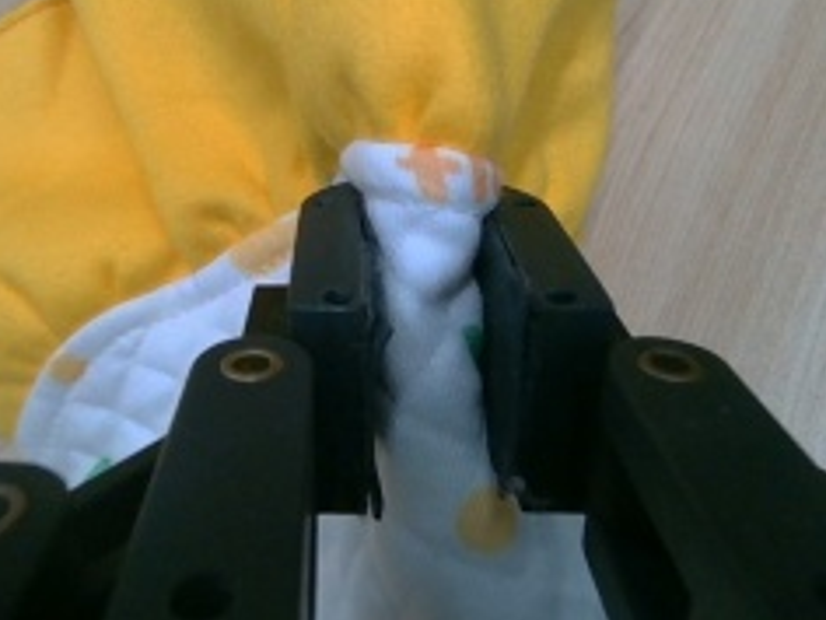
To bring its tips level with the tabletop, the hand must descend 2.4 in.
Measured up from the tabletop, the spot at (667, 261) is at 0.0 in.
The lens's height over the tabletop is 6.8 in.
